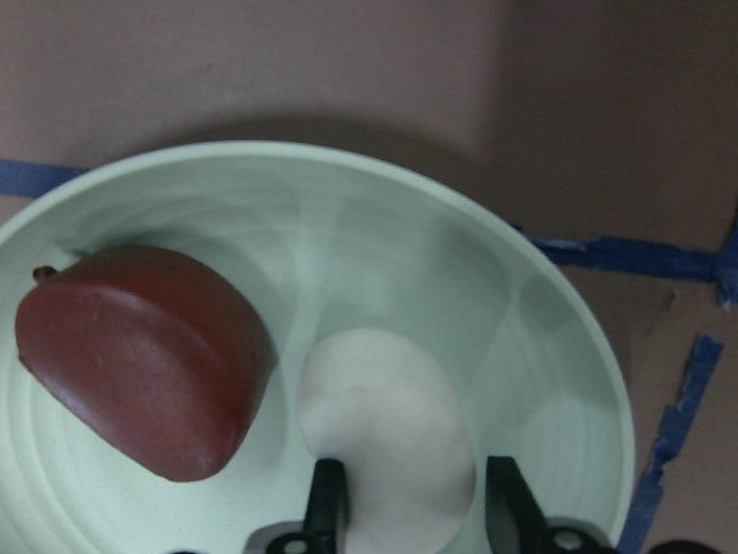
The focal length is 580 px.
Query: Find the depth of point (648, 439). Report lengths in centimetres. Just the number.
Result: 18.6
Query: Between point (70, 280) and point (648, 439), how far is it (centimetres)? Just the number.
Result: 17.5
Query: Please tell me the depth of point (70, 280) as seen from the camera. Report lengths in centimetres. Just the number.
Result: 13.3
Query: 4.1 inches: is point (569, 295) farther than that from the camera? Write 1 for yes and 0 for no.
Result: 1
